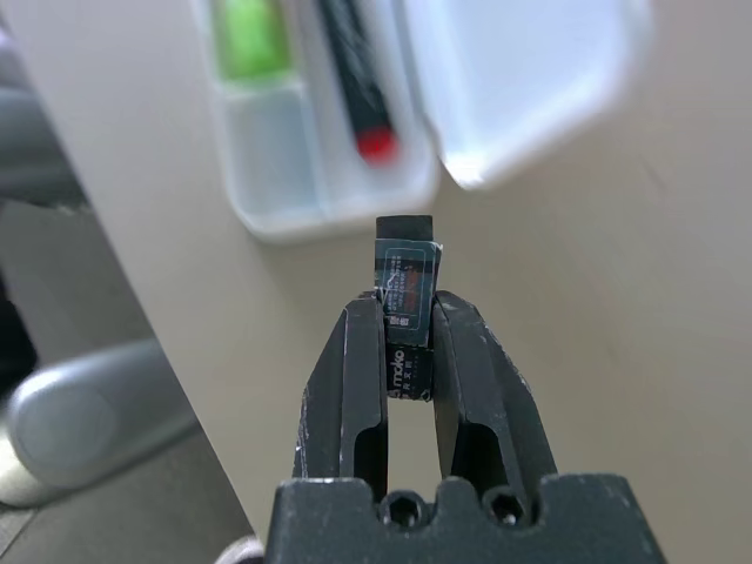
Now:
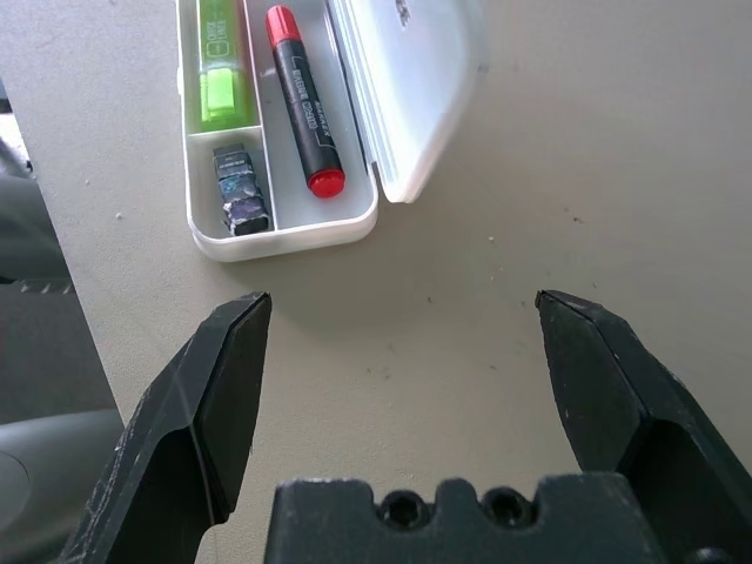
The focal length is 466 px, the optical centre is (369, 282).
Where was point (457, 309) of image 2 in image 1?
[513, 287]
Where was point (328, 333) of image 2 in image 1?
hidden
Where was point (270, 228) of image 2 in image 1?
[315, 199]
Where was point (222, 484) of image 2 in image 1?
on the gripper
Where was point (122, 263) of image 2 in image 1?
[166, 239]
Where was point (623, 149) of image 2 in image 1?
[720, 88]
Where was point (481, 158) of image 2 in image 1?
hidden
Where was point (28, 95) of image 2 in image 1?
[35, 36]
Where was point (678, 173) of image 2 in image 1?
out of view
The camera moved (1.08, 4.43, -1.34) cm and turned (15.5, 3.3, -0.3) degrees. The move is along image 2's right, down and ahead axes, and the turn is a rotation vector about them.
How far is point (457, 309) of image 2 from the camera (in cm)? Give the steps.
Same point in image 1: (513, 287)
Lens distortion: small
Corrected for the turn = (513, 287) rotated by (-15.5, -3.3, 0.3) degrees = (489, 416)
Parallax in y = 416 − 309 = 107 px
Pixels from centre = 416 − 282 = 134 px
Depth = (focal length × move down − pixels from centre × move ahead) / parallax = (466 × 4.43 − 134 × (-1.34)) / 107 = (2064.38 − (-179.56)) / 107 = 2243.94 / 107 = 21.0 cm
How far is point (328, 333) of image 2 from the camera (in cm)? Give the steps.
Same point in image 1: hidden, so can't triangulate
Estimated depth ≈ 20.3 cm
